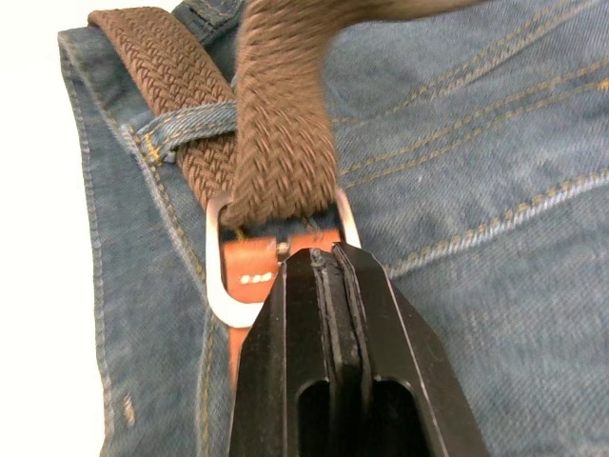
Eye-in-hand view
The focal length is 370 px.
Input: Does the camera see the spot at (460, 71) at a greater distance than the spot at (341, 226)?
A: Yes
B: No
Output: A
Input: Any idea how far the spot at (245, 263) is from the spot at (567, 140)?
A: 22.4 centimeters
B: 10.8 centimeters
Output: B
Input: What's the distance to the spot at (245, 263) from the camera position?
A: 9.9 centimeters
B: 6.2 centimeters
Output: A
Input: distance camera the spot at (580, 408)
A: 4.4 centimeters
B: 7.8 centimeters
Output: B
